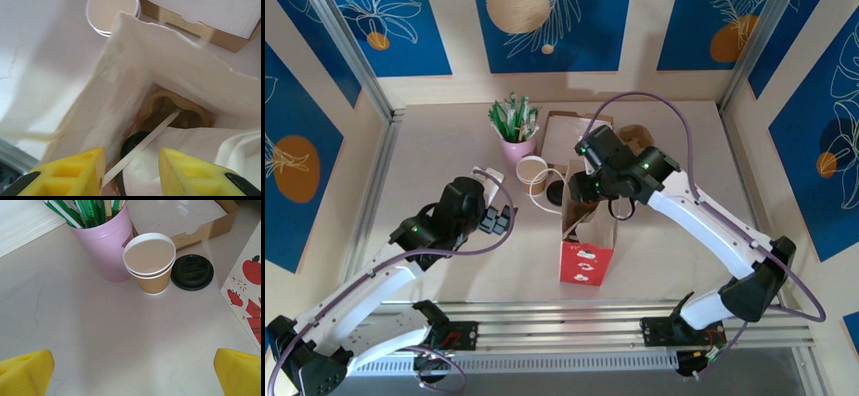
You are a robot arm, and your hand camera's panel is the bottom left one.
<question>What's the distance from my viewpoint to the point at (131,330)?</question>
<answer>~32.3 centimetres</answer>
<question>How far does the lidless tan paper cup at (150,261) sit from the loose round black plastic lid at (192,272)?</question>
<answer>~9.9 centimetres</answer>
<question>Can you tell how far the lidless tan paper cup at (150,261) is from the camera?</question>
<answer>~29.2 centimetres</answer>
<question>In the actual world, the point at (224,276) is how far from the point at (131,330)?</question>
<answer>~22.3 centimetres</answer>
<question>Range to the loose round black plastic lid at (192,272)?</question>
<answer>~32.9 centimetres</answer>
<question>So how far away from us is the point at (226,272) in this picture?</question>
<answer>~33.3 centimetres</answer>
